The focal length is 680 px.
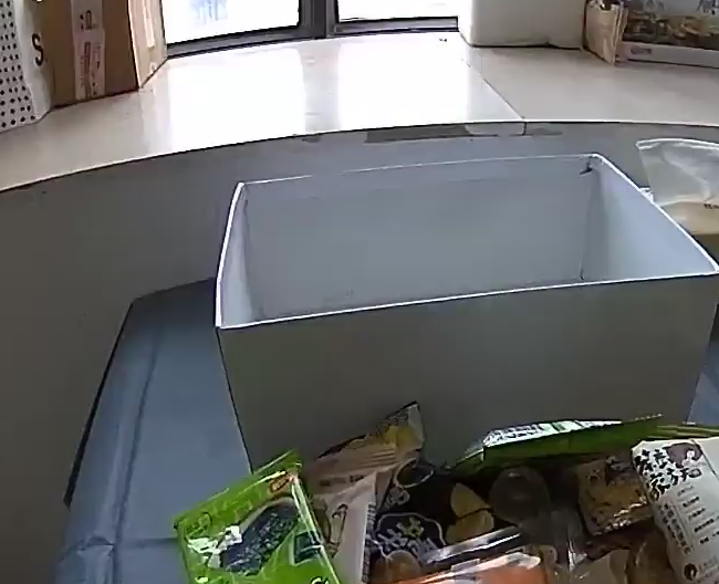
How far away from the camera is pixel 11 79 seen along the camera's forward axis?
763mm

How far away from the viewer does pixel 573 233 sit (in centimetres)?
55.9

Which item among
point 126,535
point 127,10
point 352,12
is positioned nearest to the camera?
point 126,535

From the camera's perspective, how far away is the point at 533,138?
594 millimetres

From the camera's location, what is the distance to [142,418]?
1.554 feet

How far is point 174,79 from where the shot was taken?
0.873m

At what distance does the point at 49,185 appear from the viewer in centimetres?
57.6

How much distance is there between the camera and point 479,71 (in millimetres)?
778

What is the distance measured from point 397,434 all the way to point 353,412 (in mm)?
31

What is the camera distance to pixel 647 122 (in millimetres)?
593

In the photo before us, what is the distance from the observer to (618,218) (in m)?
0.497

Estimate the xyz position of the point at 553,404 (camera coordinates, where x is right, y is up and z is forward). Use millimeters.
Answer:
(115, -66, 389)

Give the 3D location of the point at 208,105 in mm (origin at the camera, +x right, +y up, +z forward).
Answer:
(-169, 204, 713)

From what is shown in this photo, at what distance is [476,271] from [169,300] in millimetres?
281

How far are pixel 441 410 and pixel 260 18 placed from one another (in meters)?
0.891

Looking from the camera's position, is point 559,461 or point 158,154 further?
point 158,154

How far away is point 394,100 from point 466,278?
8.43 inches

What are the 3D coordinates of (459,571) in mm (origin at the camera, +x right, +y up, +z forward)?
(42, -124, 283)

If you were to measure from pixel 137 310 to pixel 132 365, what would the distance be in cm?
9.2

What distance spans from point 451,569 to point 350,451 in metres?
0.084

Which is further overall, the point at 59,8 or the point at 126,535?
the point at 59,8

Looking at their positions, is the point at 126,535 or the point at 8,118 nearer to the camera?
the point at 126,535

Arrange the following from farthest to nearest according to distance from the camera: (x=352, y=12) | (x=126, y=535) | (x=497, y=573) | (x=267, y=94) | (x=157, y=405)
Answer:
(x=352, y=12) → (x=267, y=94) → (x=157, y=405) → (x=126, y=535) → (x=497, y=573)
